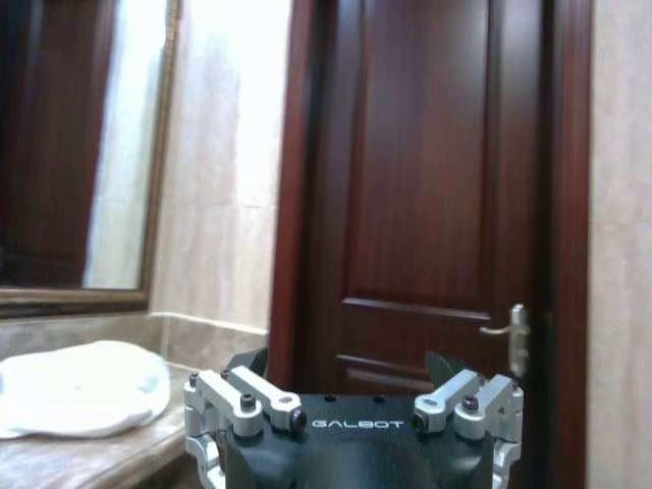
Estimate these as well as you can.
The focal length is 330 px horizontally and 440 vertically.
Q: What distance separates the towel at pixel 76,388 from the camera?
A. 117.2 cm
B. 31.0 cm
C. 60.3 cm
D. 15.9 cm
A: C
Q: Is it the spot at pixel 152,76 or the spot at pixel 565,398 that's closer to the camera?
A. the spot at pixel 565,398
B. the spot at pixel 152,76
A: A
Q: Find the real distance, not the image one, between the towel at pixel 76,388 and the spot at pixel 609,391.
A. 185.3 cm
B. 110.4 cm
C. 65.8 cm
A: B
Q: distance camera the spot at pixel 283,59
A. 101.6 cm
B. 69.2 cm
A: A
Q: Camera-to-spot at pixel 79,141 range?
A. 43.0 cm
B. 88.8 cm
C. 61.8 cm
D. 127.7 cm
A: D
